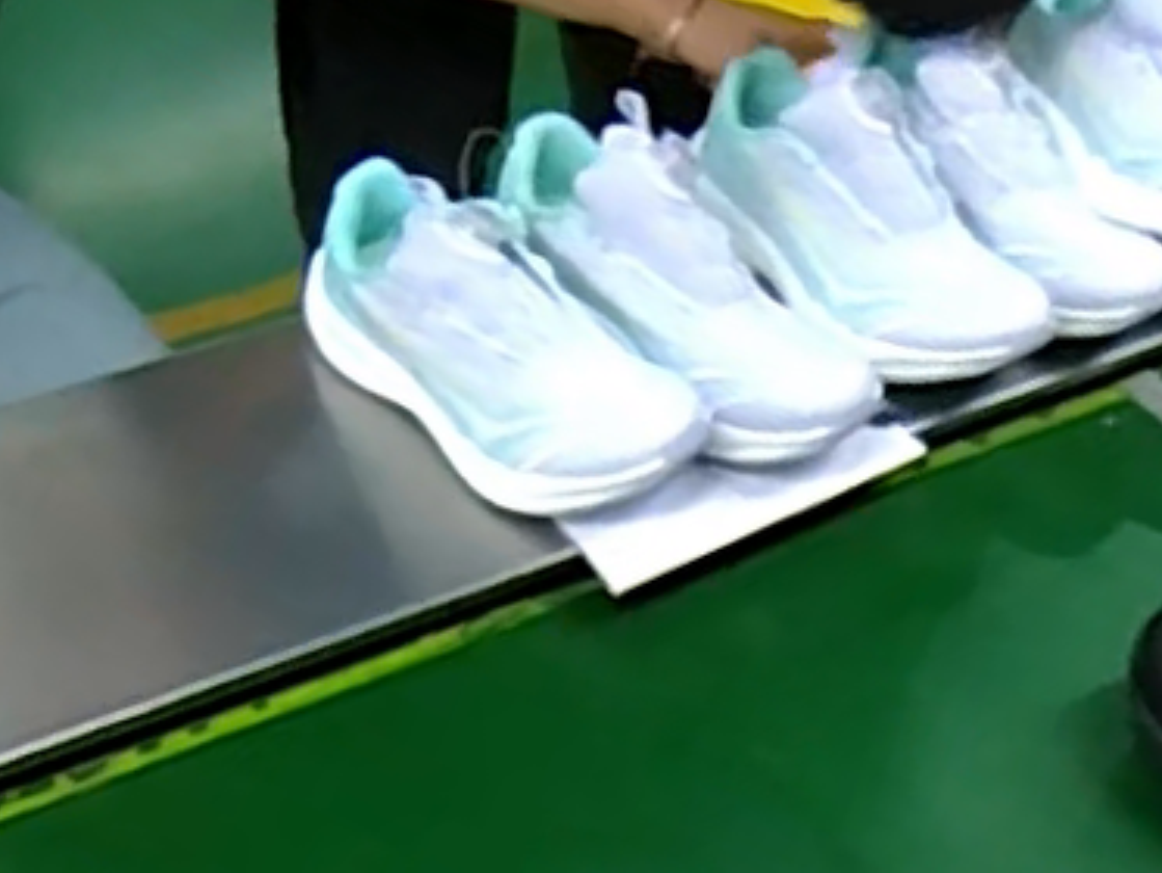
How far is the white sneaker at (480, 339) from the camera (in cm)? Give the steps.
Opposite edges: (337, 188), (655, 486)
Actual size across the view ≈ 22.1 cm
Size in the image = √((655 - 337)² + (486 - 188)²) = 436 px
Focal length ≈ 1740 px
Distance = focal length · actual size / size in the image = 1740 · 22.1 / 436 = 88.2 cm
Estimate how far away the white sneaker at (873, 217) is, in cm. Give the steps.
Opposite edges: (730, 70), (983, 374)
Actual size across the view ≈ 21.5 cm
Size in the image = √((983 - 730)² + (374 - 70)²) = 396 px
Distance = focal length · actual size / size in the image = 1740 · 21.5 / 396 = 94.5 cm
